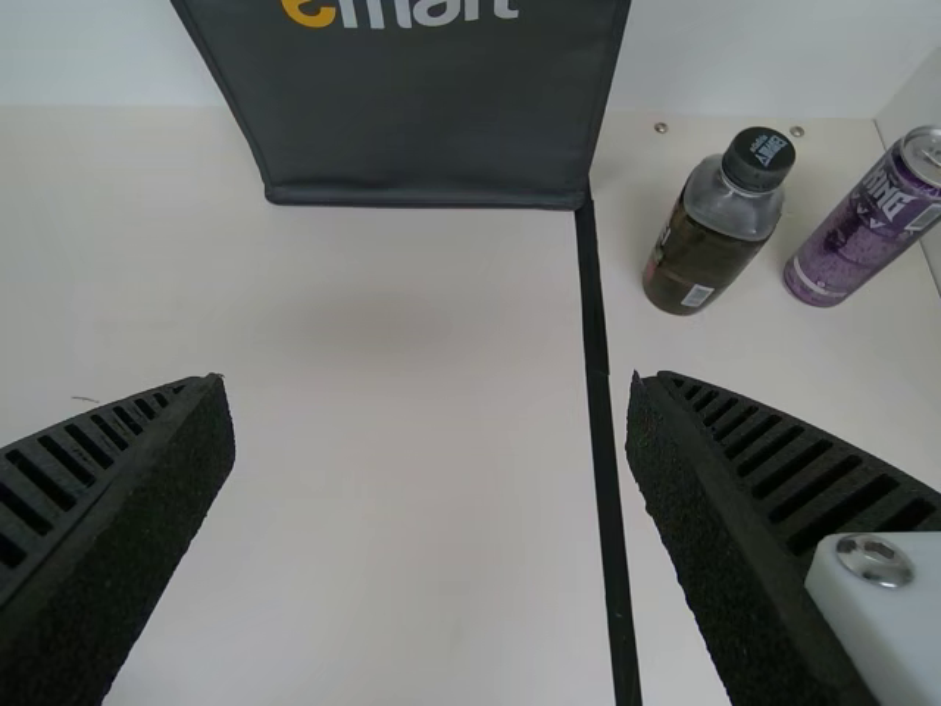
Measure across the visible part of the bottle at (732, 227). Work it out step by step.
Real span ≈ 6.3 cm
Edge pixels: (678, 200), (763, 242)
Apparent span = sqrt((763 - 678)^2 + (242 - 200)^2) = 95 px
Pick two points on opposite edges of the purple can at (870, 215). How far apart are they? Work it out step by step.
Real span ≈ 5.5 cm
Edge pixels: (849, 195), (906, 248)
Apparent span = sqrt((906 - 849)^2 + (248 - 195)^2) = 78 px
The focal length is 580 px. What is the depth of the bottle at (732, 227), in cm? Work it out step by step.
Depth = focal length * real span / apparent span = 580 * 6.3 / 95 = 38.5 cm
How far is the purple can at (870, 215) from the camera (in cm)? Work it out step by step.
Depth = focal length * real span / apparent span = 580 * 5.5 / 78 = 40.9 cm
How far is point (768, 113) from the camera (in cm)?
60.6
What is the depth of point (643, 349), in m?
0.483
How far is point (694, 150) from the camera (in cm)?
58.3
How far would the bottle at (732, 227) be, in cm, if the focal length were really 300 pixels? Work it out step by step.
Depth = focal length * real span / apparent span = 300 * 6.3 / 95 = 19.9 cm
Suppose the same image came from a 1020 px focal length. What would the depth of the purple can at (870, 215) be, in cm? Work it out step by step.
Depth = focal length * real span / apparent span = 1020 * 5.5 / 78 = 71.9 cm
